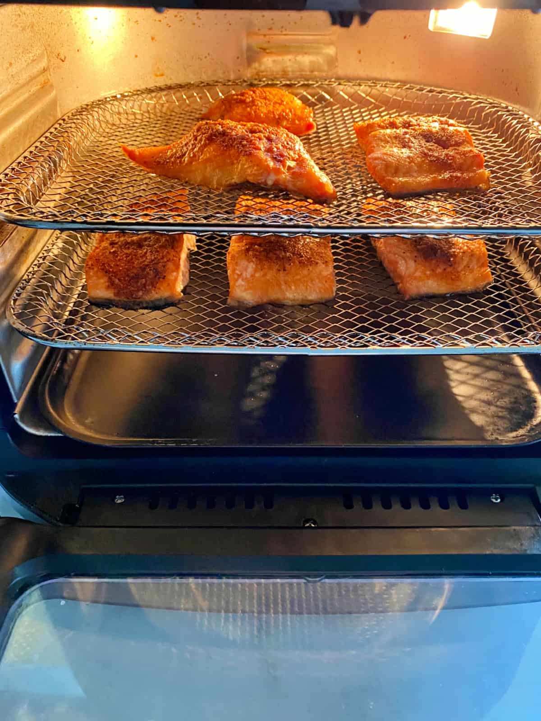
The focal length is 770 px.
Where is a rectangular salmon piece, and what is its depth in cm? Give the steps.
Pixel: (422, 156)
Endpoints: (357, 140), (487, 170)
Span in pixels = sqrt((487 - 357)^2 + (170 - 140)^2) = 133 px
True span: about 7.5 cm
Distance from the camera = focal length * true span / span in pixels = 770 * 7.5 / 133 = 43.4 cm
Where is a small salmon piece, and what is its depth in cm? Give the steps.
Pixel: (237, 159)
Endpoints: (122, 146), (325, 175)
Span in pixels = sqrt((325 - 122)^2 + (175 - 146)^2) = 205 px
True span: about 11.2 cm
Distance from the camera = focal length * true span / span in pixels = 770 * 11.2 / 205 = 42.1 cm
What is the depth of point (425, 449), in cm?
39.3
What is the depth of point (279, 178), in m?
0.412
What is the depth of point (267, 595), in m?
0.416
